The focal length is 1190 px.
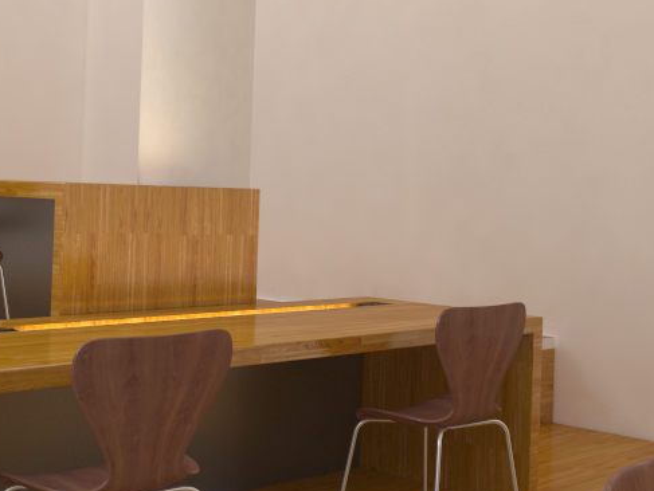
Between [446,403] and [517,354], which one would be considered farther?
[517,354]

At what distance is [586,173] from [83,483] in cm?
320

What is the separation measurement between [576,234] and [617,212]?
0.22 m

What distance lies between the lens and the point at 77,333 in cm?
304

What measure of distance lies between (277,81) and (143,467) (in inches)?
170

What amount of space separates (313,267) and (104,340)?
13.3 feet

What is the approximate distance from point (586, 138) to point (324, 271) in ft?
5.58

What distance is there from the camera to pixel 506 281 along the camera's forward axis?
543cm

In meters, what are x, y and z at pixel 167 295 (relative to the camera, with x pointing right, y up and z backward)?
(-0.49, -0.15, -3.72)

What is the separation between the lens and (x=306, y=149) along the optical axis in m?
6.32

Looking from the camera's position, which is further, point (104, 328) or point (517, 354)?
point (517, 354)

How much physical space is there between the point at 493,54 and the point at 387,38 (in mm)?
672

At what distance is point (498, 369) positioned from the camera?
10.7ft

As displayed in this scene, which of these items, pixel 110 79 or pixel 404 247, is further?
pixel 110 79

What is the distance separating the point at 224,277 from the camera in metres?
3.88

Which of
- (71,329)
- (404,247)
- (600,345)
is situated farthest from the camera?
(404,247)

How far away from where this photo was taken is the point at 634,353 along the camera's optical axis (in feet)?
16.4

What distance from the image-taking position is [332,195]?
20.3 feet

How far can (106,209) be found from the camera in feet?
11.6

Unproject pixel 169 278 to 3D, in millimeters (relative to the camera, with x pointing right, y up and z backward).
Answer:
(-487, -101, -3719)

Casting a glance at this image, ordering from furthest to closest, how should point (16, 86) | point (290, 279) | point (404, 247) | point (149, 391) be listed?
point (16, 86), point (290, 279), point (404, 247), point (149, 391)

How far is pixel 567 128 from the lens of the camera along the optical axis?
5.19 m

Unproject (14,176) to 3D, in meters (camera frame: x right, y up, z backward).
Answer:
(-1.95, 0.43, -7.43)
